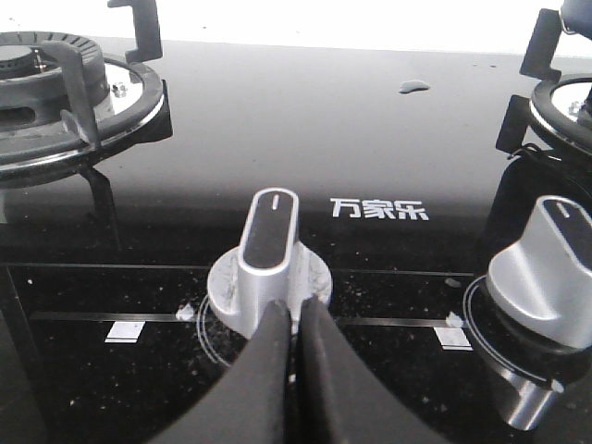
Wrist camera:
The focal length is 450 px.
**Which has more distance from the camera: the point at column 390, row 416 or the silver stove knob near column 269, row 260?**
the silver stove knob near column 269, row 260

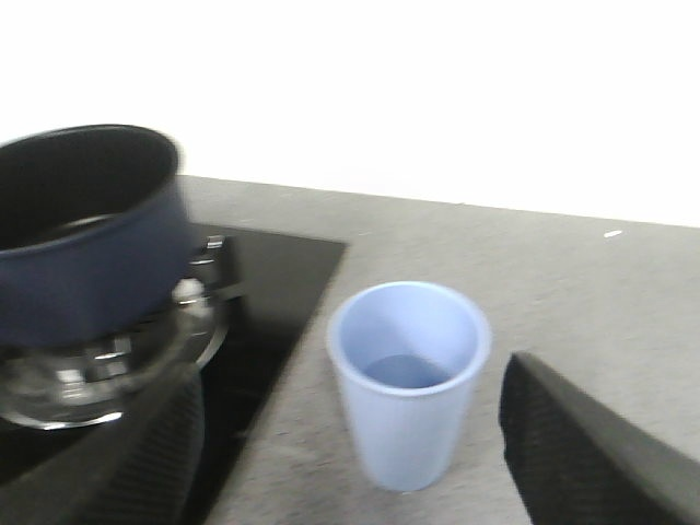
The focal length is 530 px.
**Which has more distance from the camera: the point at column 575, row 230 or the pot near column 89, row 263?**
the point at column 575, row 230

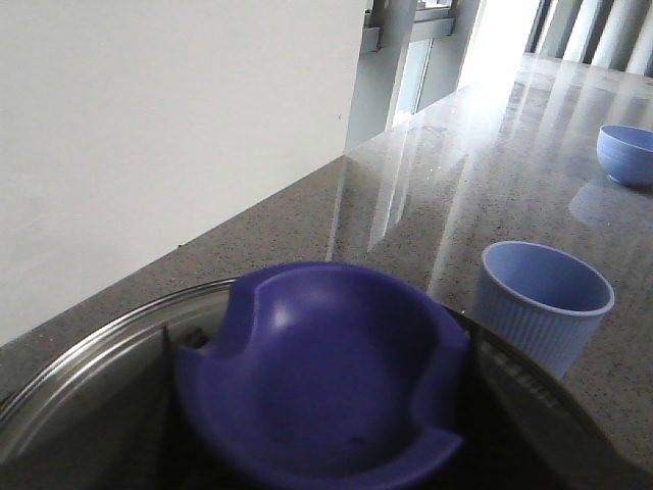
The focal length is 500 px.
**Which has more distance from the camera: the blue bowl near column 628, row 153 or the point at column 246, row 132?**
the blue bowl near column 628, row 153

